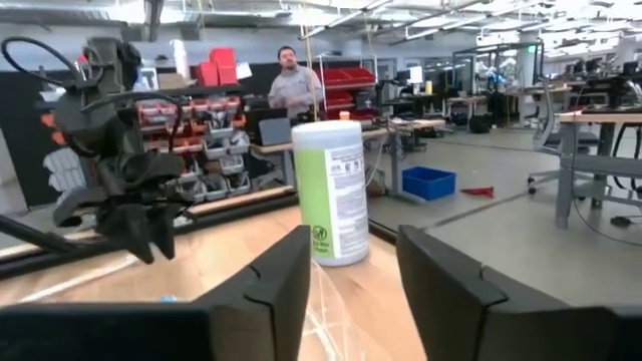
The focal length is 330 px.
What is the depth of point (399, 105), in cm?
441.1
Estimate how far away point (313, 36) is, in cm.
514.5
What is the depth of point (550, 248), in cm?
211.6
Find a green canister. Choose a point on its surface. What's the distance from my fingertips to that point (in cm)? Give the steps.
Where the fingertips would meet: at (354, 237), depth: about 10.9 cm
Green canister: at (333, 191), depth: about 46.1 cm
Ahead = object depth - fingertip depth = 46.1 - 10.9 = 35.2 cm
Right of the fingertips: about 0.5 cm
Down from the fingertips: about -0.6 cm
Straight-line distance = sqrt(ahead^2 + right^2 + down^2) = sqrt(35.2^2 + 0.5^2 + (-0.6)^2) = 35.2 cm
